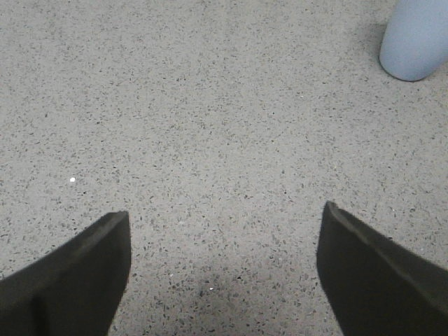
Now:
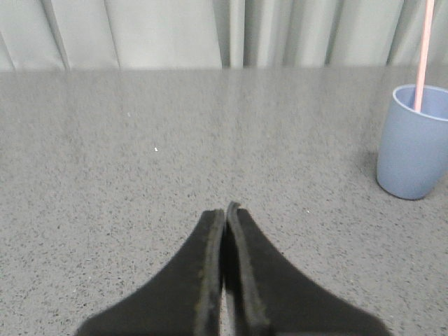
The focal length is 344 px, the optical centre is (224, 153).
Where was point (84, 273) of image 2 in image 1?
[80, 162]
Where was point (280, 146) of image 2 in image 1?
[279, 17]
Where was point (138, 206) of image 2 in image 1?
[126, 91]
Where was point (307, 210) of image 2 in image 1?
[301, 94]
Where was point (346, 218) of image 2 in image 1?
[340, 102]
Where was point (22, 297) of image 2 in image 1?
[24, 185]
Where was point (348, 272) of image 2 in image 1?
[334, 159]
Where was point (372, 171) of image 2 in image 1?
[375, 48]
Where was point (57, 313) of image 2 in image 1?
[61, 200]
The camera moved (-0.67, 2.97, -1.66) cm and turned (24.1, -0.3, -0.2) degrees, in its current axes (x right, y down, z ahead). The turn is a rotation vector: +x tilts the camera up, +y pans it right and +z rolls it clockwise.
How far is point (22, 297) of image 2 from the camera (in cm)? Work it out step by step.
Match in image 1: (24, 185)
Lens distortion: small
With the camera's turn undone = (24, 185) rotated by (-24.1, 0.3, 0.2) degrees = (-2, 346)
Disparity in y = 346 - 297 = 49 px
Pixels from centre = 346 - 153 = 193 px
Depth = (focal length · move down - pixels from centre · move ahead) / disparity = (344 · 2.97 - 193 · (-1.66)) / 49 = (1021.68 - (-320.38)) / 49 = 1342.06 / 49 = 27.4 cm
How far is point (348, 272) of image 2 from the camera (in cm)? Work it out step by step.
Match in image 1: (334, 159)
Lens distortion: small
With the camera's turn undone = (334, 159) rotated by (-24.1, 0.3, 0.2) degrees = (347, 315)
Disparity in y = 315 - 272 = 43 px
Pixels from centre = 315 - 153 = 162 px
Depth = (focal length · move down - pixels from centre · move ahead) / disparity = (344 · 2.97 - 162 · (-1.66)) / 43 = (1021.68 - (-268.92)) / 43 = 1290.6 / 43 = 30.0 cm
